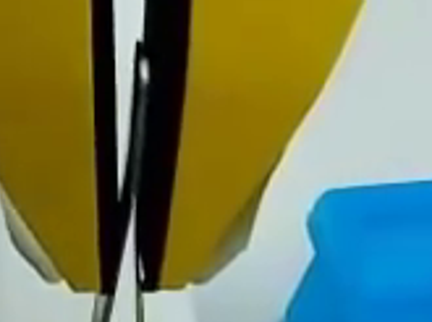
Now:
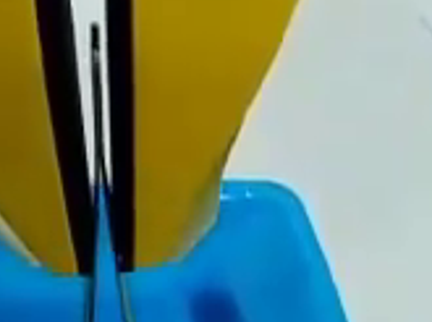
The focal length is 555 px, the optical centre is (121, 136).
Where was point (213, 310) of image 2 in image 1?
out of view
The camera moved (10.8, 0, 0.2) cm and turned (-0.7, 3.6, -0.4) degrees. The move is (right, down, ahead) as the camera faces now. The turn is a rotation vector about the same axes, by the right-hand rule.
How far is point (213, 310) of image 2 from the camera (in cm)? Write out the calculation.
Same point in image 1: out of view, so can't triangulate
Estimated depth ≈ 18.0 cm
